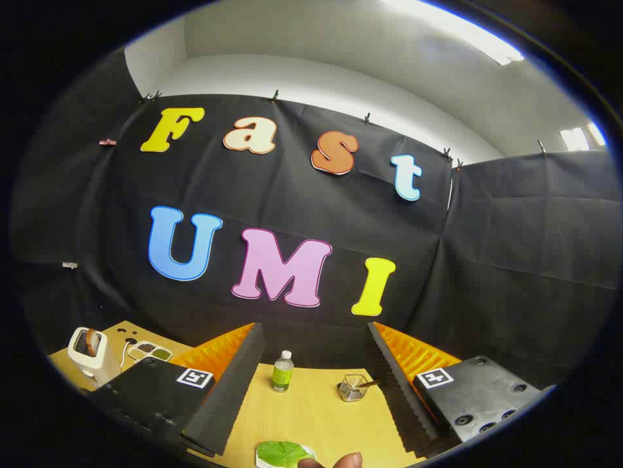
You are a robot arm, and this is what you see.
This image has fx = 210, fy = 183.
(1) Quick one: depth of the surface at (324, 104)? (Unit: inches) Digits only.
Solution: 40.1
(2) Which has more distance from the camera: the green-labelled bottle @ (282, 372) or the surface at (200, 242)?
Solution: surface at (200, 242)
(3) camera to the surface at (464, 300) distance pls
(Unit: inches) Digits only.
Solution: 29.2
